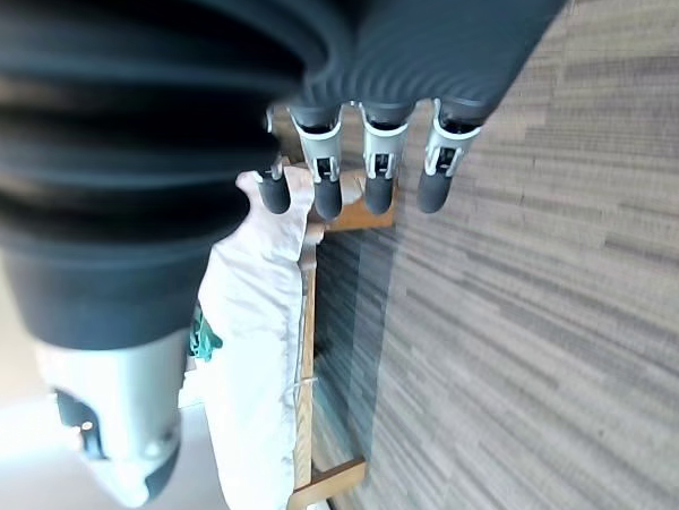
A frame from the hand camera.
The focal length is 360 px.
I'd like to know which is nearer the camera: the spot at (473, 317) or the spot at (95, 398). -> the spot at (95, 398)
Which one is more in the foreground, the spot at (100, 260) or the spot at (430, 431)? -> the spot at (100, 260)
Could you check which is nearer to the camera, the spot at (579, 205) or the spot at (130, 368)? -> the spot at (130, 368)
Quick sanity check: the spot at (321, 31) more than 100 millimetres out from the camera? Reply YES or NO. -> NO
